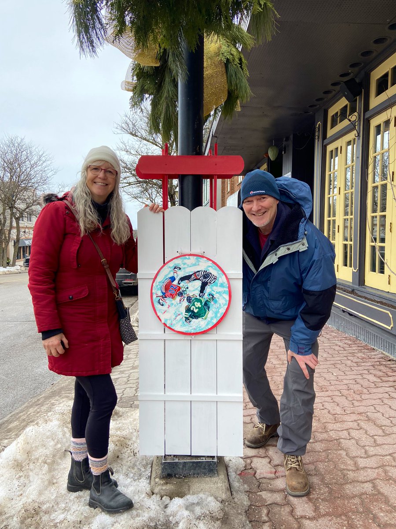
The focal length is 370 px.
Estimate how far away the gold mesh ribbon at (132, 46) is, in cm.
204.5
